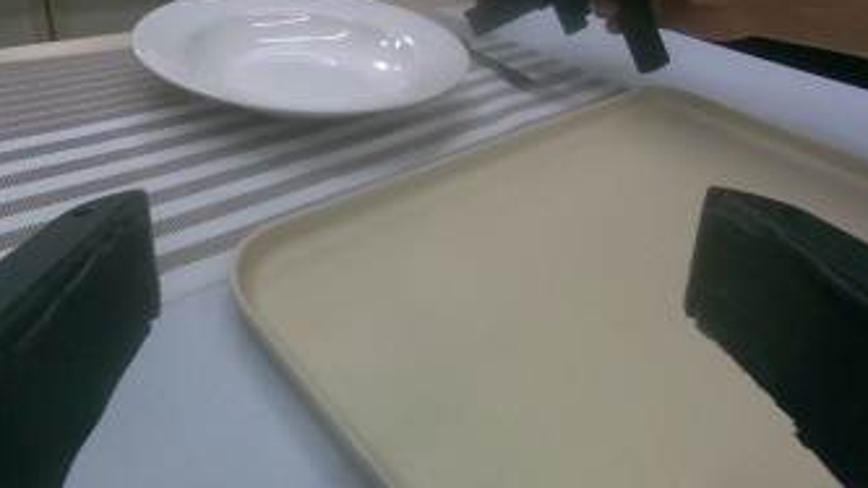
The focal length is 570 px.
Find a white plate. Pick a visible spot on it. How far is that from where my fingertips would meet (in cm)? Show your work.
Where the fingertips would meet: pixel (410, 212), depth ≈ 11.4 cm
White plate: pixel (288, 50), depth ≈ 41.9 cm
Ahead = object depth − fingertip depth = 41.9 − 11.4 = 30.5 cm
Right of the fingertips ≈ -6.5 cm
Down from the fingertips ≈ -9.9 cm
Distance = √(ahead² + right² + down²) = √(30.5² + (-6.5)² + (-9.9)²) = 32.7 cm
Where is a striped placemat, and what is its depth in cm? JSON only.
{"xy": [22, 137], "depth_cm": 29.9}
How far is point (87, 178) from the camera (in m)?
0.274
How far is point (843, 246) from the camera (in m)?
0.070
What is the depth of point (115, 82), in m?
0.365
